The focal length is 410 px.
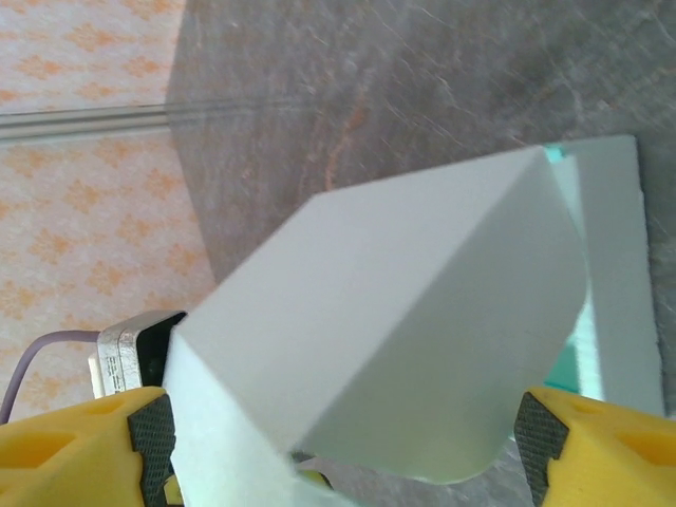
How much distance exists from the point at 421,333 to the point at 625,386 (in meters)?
0.09

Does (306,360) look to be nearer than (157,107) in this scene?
Yes

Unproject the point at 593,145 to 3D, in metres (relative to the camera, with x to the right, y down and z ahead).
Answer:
(0.072, -0.030, 0.118)

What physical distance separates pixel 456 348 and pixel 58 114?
77.5 centimetres

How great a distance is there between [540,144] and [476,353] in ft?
0.33

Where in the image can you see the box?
(401,307)

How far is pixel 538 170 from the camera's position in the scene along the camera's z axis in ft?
0.35

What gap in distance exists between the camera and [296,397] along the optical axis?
87 mm

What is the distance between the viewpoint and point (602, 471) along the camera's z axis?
6.4 centimetres

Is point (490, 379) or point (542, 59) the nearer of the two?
point (490, 379)

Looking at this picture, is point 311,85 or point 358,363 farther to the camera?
point 311,85

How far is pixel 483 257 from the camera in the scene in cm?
9.8

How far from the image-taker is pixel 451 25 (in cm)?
17.8

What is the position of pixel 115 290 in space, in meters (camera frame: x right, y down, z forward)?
(-0.379, 0.069, 0.687)

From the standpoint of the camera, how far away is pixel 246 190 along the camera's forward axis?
0.45 meters

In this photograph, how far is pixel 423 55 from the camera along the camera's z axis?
0.20 metres

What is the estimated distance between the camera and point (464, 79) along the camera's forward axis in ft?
0.59

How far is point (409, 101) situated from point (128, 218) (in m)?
0.64
